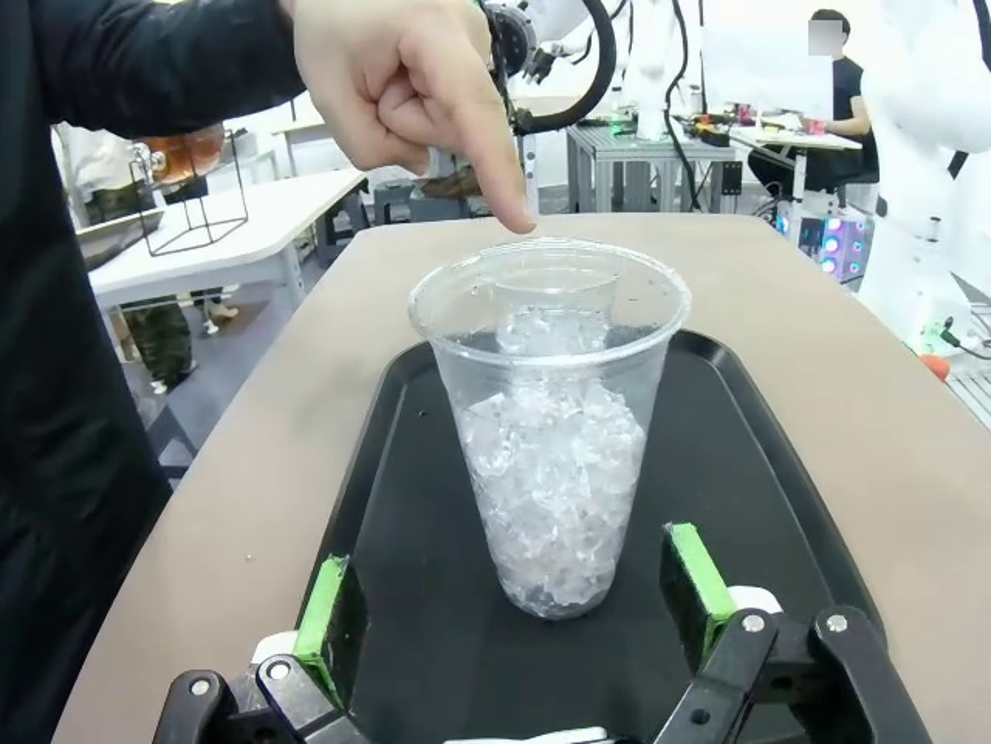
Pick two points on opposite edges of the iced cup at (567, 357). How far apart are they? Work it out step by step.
Physical size ≈ 12.0 cm
Edge pixels: (528, 241), (625, 529)
Size in pixels = √((625 - 528)² + (529 - 241)²) = 304 px
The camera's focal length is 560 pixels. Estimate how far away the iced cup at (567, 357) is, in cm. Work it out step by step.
Distance from the camera = focal length · physical size / size in pixels = 560 · 12.0 / 304 = 22.1 cm
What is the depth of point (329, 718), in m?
0.080
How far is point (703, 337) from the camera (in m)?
0.420
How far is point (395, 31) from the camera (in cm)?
18.8
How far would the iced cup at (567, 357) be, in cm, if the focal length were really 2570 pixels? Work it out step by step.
Distance from the camera = focal length · physical size / size in pixels = 2570 · 12.0 / 304 = 101.4 cm
